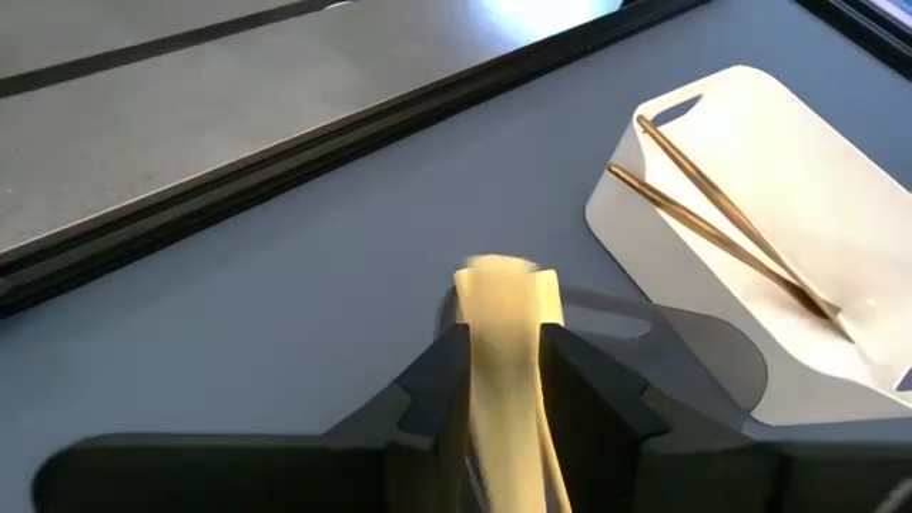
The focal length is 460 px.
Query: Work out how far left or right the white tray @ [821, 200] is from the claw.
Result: 0.225 metres right
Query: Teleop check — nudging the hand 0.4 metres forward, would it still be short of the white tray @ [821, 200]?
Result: No
